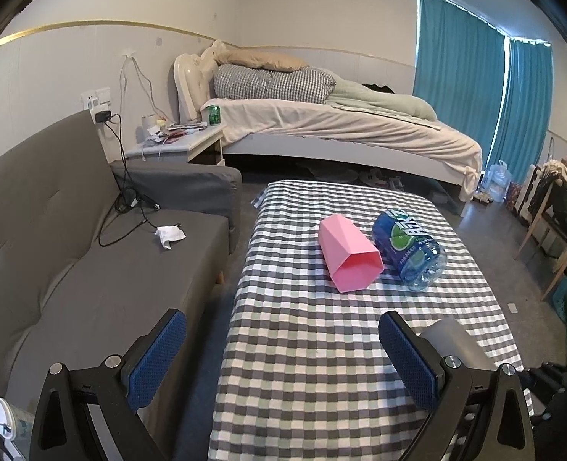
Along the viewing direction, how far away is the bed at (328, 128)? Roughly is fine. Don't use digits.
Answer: One thousand three hundred twenty-eight millimetres
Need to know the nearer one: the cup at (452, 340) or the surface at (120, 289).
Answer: The cup at (452, 340)
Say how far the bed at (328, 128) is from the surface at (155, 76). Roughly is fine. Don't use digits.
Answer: One thousand ninety-nine millimetres
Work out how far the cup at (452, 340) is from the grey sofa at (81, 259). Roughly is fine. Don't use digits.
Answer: Nine hundred six millimetres
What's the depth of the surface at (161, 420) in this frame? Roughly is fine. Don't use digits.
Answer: Three hundred sixteen millimetres
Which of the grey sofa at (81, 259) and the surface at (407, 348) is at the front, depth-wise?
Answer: The surface at (407, 348)
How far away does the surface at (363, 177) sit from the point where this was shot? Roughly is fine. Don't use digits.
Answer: One thousand seven hundred sixty-seven millimetres
